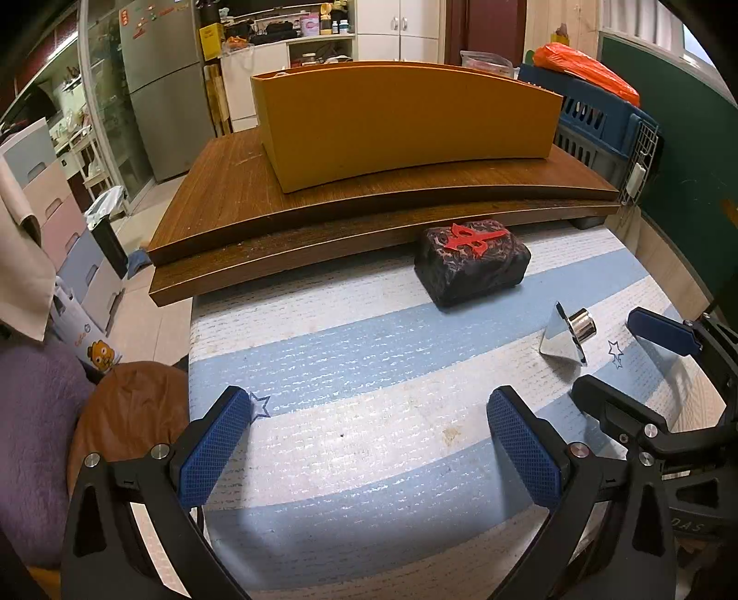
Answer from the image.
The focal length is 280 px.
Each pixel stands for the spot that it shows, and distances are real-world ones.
Based on this photo, what's the distance between the spot at pixel column 365, row 241 and the spot at pixel column 397, row 501? A rough figure will do. Approximately 12 centimeters.
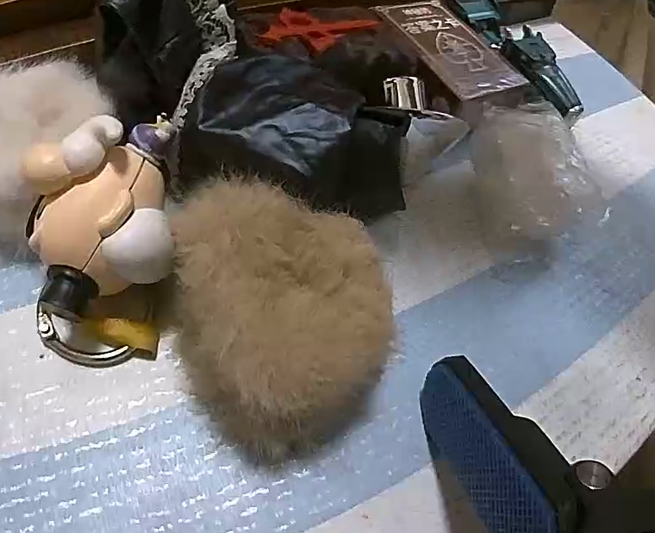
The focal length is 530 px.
Based on this photo, what's the distance between the spot at pixel column 533, row 446 and the spot at pixel column 265, row 116? A rough figure will do. Approximately 9 centimeters.
